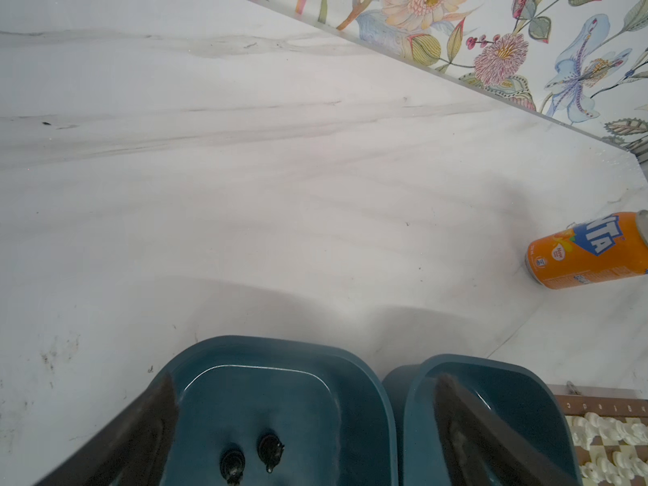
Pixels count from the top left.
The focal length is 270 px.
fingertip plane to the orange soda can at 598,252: 196 millimeters
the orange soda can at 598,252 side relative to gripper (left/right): right
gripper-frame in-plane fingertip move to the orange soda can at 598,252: 327 millimeters to the right / 62 millimeters down
